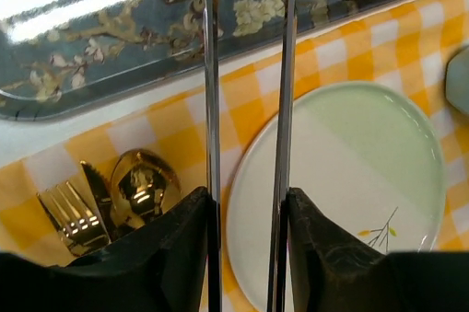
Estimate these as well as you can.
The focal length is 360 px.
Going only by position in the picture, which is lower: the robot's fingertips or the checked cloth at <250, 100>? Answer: In the picture, the robot's fingertips appear lower than the checked cloth at <250, 100>.
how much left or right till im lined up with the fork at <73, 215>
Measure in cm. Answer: That's 10.9cm to the left.
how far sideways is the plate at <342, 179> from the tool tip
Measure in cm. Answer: Close to 7.0cm to the right.
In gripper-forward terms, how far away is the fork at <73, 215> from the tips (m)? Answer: 0.027m from the fingertips.
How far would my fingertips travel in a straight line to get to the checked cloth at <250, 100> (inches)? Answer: 4.5in from the fingertips.
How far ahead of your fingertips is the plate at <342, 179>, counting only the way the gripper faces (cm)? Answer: Around 8.8cm to go.
